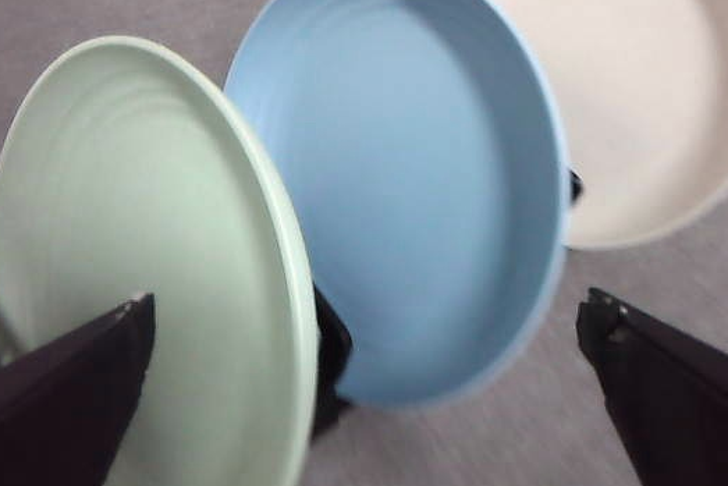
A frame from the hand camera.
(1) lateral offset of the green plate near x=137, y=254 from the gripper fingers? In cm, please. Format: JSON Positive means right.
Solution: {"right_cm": -9.4}
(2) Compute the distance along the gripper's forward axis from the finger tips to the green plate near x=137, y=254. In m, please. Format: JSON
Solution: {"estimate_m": 0.114}
